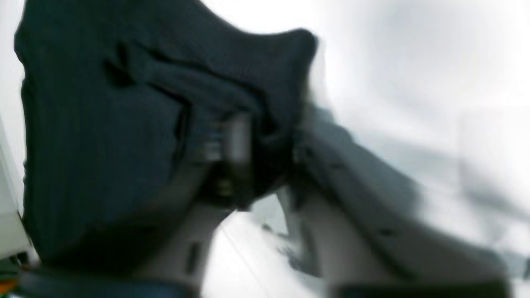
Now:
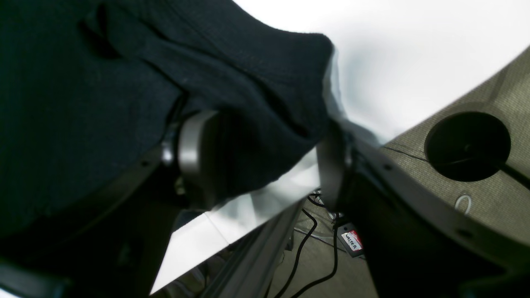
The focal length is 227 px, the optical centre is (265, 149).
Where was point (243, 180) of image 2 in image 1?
moved
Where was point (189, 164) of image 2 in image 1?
moved
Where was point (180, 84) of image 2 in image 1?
moved
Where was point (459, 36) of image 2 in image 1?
out of view
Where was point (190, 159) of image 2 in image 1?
moved
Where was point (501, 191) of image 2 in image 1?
out of view
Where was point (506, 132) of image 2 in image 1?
out of view
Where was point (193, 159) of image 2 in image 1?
moved
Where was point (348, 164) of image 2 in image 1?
on the gripper
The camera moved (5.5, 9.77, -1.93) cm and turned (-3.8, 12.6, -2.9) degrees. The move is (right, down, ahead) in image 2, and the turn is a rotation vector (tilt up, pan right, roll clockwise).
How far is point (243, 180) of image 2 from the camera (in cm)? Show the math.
Same point in image 1: it moved, so can't triangulate
Estimated depth: about 11.9 cm
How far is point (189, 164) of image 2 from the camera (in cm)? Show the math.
Same point in image 1: it moved, so can't triangulate
Estimated depth: about 8.2 cm
